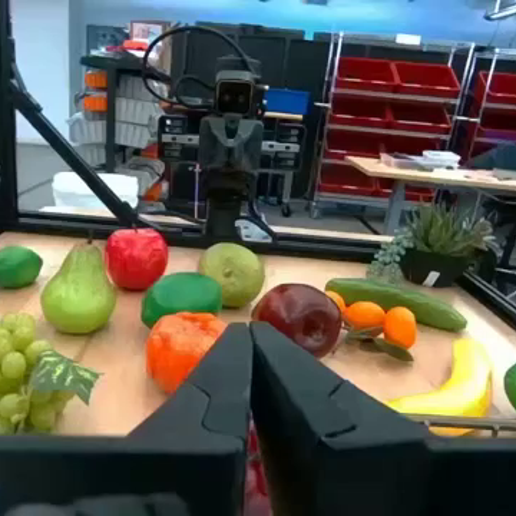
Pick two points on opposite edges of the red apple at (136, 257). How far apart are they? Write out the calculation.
Real size ≈ 7.3 cm
Edges: (136, 230), (136, 290)
Size in the image = 290 - 230 = 60 px
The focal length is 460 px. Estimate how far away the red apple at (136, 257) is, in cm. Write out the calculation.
Distance from the camera = focal length · real size / size in the image = 460 · 7.3 / 60 = 56.0 cm
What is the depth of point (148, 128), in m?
2.642
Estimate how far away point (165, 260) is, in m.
0.578
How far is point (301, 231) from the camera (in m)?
0.864
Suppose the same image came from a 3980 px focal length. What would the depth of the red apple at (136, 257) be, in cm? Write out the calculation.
Distance from the camera = focal length · real size / size in the image = 3980 · 7.3 / 60 = 484.2 cm
